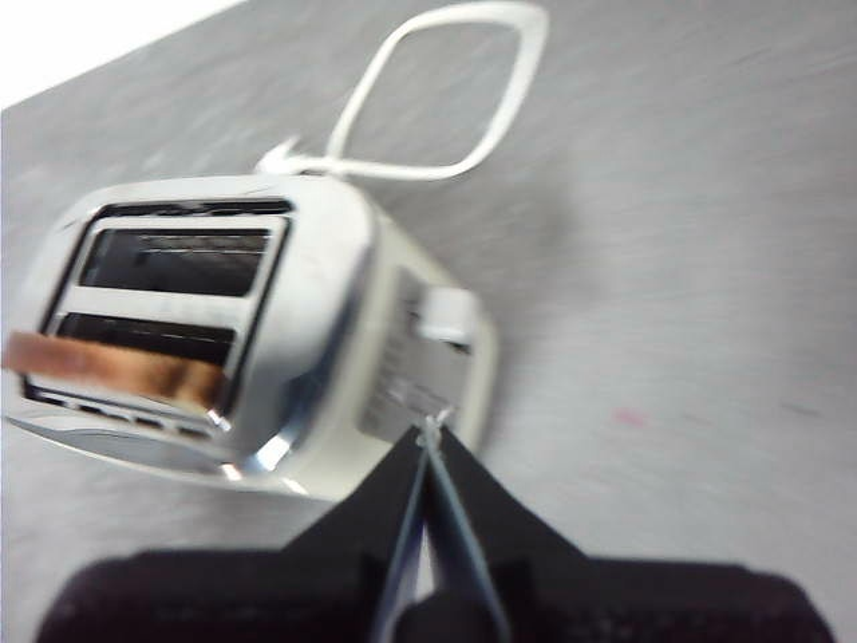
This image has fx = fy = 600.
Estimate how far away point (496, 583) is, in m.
0.072
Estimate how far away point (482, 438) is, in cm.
40.4
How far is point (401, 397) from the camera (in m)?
0.295
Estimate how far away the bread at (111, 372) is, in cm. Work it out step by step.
Actual size ≈ 2.0 cm
Endpoints: (108, 389), (117, 347)
Size in the image = √((117 − 108)² + (389 − 347)²) = 43 px
Distance from the camera = focal length × actual size ÷ size in the image = 600 × 2.0 ÷ 43 = 27.9 cm
